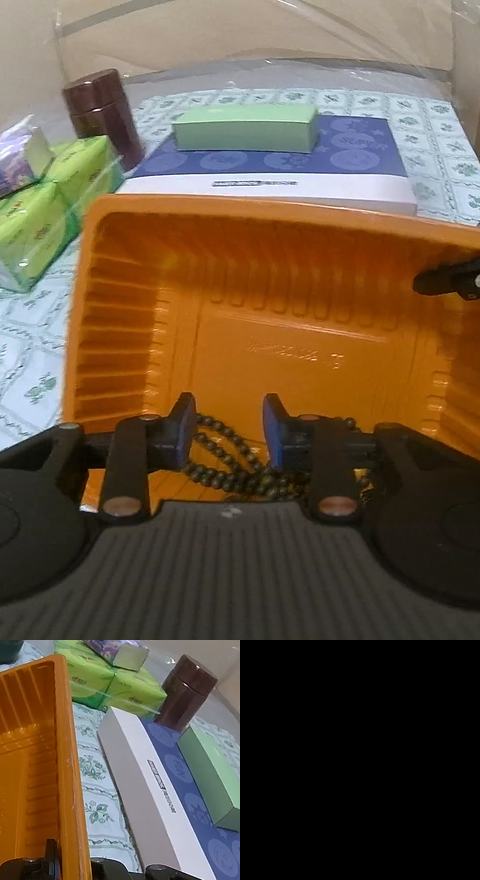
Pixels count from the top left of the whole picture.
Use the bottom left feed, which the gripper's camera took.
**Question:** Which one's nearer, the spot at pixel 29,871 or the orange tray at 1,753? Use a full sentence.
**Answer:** The spot at pixel 29,871 and the orange tray at 1,753 differ in depth, and the closer of them is the spot at pixel 29,871.

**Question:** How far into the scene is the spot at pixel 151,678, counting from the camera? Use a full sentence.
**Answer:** The estimated depth of the spot at pixel 151,678 from the camera is 646mm.

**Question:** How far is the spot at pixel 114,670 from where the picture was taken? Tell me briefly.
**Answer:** The depth of the spot at pixel 114,670 is 553mm.

